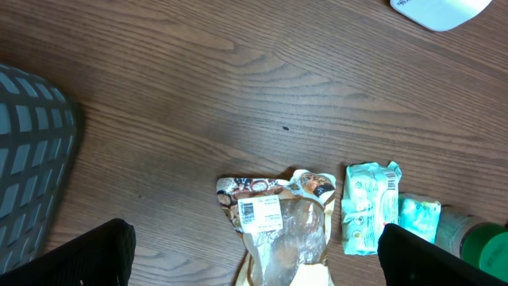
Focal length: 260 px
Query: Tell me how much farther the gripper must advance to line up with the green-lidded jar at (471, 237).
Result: The green-lidded jar at (471, 237) is 15.3 cm ahead.
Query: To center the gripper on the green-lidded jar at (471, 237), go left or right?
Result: I'm going with right.
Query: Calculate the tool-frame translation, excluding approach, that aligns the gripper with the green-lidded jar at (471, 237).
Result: Shift 25.7 cm to the right and 16.1 cm down.
